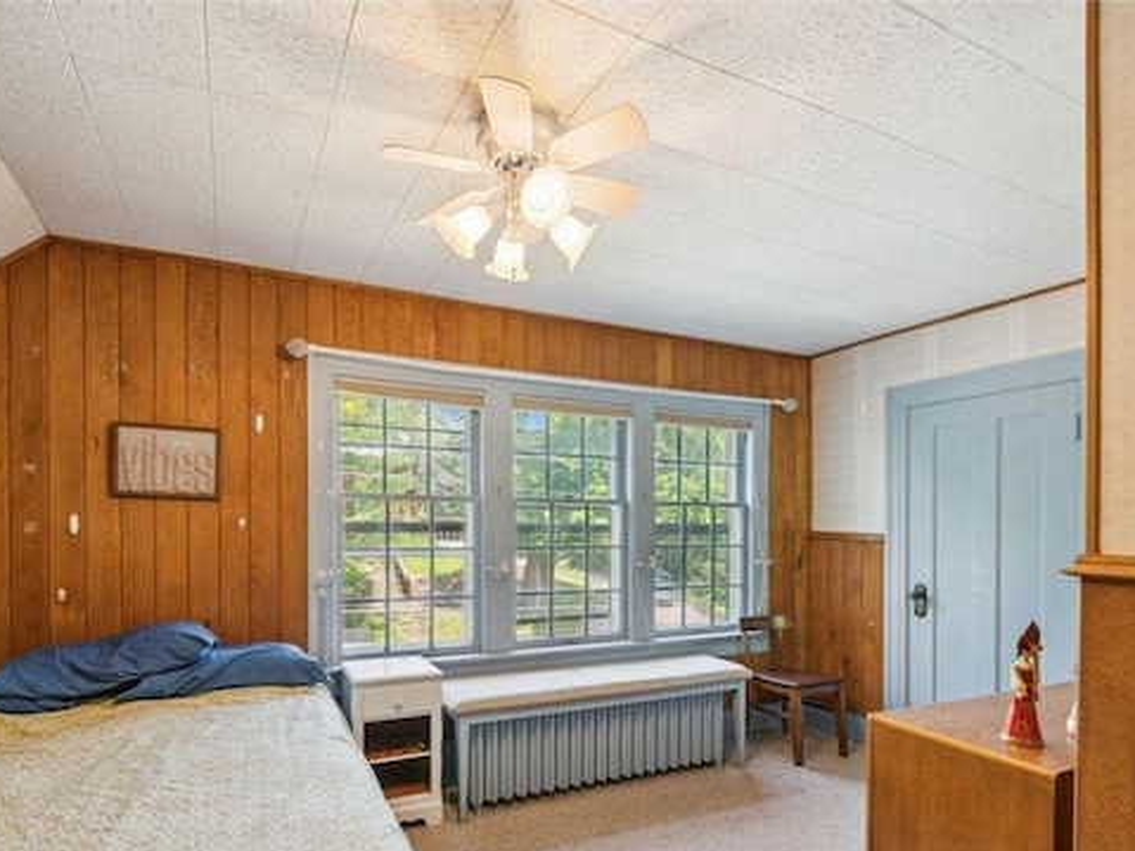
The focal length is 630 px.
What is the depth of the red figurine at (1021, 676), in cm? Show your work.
Opposite edges: (1029, 622), (1030, 748)
Physical size ≈ 33.0 cm
Size in the image = √((1030 - 1029)² + (748 - 622)²) = 126 px
Depth = focal length × physical size / size in the image = 630 × 33.0 / 126 = 165.0 cm
